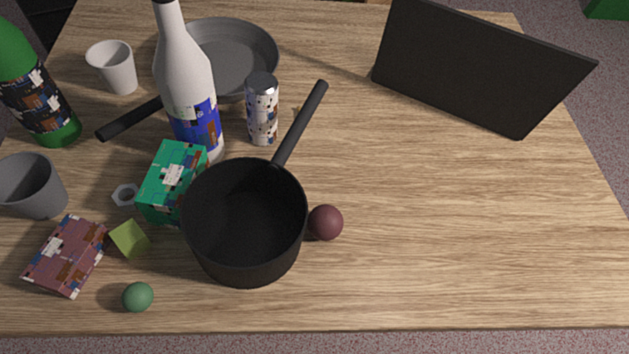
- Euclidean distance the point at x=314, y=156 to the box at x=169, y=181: 0.257 m.
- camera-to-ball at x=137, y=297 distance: 0.457 m.
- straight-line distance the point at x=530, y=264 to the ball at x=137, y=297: 0.588 m.
